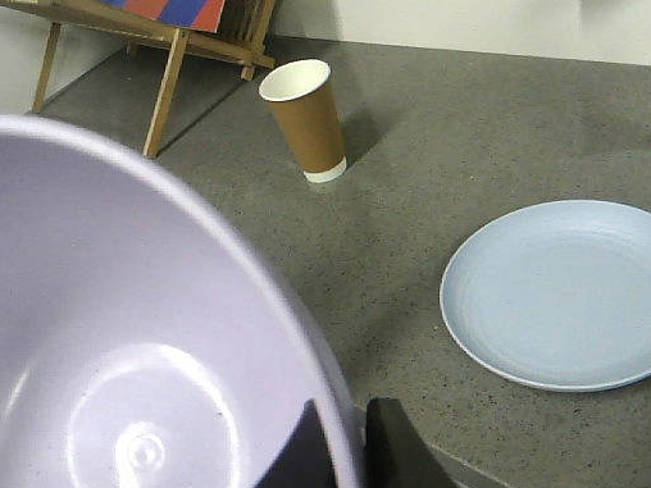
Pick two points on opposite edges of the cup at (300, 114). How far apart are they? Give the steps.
Real size ≈ 14.6 cm
Endpoints: (291, 63), (313, 181)
Size in pixels = √((313 - 291)² + (181 - 63)²) = 120 px
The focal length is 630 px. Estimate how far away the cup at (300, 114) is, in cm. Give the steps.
Distance from the camera = focal length · real size / size in pixels = 630 · 14.6 / 120 = 76.7 cm
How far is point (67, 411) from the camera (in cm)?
16.3
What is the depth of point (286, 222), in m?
0.776
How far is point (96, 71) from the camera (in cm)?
130.6
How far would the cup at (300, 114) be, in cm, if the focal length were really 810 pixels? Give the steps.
Distance from the camera = focal length · real size / size in pixels = 810 · 14.6 / 120 = 98.5 cm
